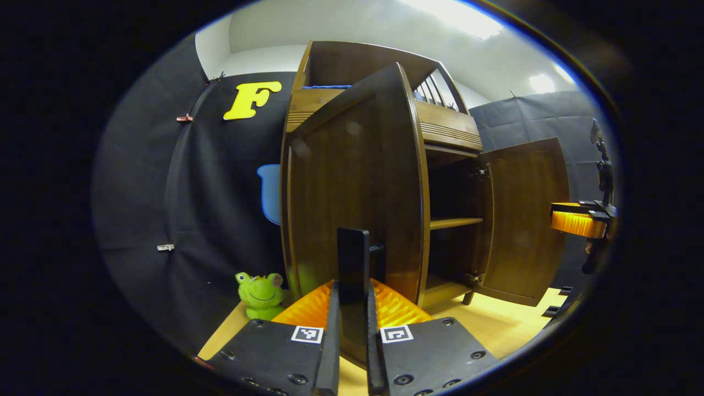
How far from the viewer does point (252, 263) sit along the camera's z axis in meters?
0.686

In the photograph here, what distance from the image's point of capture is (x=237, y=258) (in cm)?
66.4

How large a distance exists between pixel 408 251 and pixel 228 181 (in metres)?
0.822

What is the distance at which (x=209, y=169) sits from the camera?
0.627 m

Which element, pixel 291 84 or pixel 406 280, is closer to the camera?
pixel 406 280

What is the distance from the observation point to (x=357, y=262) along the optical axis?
0.110 meters

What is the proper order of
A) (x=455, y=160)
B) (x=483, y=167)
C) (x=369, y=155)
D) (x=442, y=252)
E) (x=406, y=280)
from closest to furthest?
(x=406, y=280) < (x=369, y=155) < (x=483, y=167) < (x=455, y=160) < (x=442, y=252)

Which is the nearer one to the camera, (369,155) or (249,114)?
(369,155)

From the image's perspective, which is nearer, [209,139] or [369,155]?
[369,155]

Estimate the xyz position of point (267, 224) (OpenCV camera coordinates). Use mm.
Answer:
(-376, 123, 721)

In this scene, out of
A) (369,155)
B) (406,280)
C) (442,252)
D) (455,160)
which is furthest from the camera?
(442,252)

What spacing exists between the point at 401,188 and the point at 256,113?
36.29 inches

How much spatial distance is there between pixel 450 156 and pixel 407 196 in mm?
458

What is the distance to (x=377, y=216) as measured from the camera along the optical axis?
0.517 ft

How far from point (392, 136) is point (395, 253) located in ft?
0.377

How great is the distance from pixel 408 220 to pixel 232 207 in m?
0.793

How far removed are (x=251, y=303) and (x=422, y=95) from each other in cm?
124.6

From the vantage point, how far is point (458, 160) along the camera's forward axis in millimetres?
540

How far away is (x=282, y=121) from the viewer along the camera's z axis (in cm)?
75.3

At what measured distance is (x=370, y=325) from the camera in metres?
0.067

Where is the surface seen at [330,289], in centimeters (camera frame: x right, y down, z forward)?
(-1.6, 7.7, 11.8)

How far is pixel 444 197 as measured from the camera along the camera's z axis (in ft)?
2.136

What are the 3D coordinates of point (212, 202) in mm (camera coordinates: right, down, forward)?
(-642, 14, 635)
